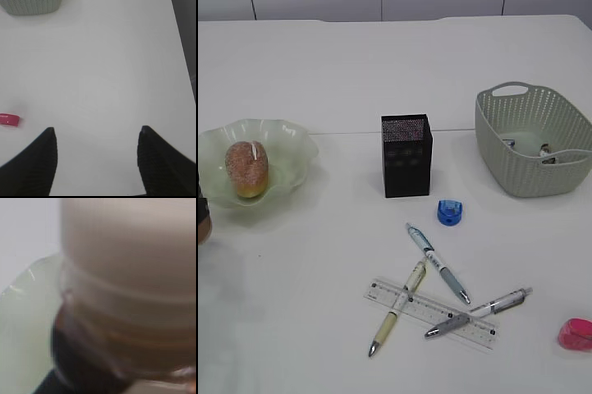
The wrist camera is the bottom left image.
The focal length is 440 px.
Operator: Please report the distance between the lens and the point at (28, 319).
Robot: 29.8 centimetres
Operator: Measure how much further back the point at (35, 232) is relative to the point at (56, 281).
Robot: 16.1 centimetres
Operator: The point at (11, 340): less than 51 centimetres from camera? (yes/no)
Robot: Yes
